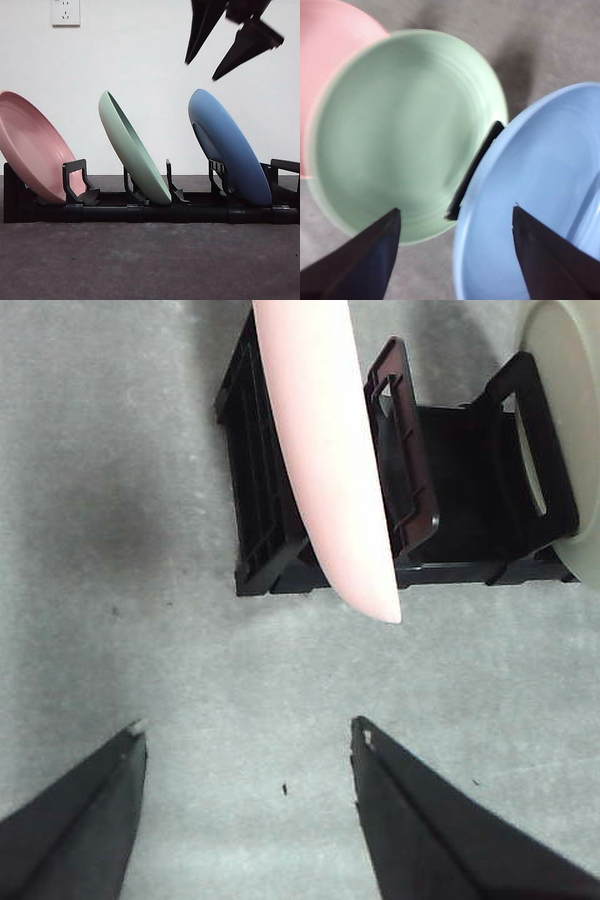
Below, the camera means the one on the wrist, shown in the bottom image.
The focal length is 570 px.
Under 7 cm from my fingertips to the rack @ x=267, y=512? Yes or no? no
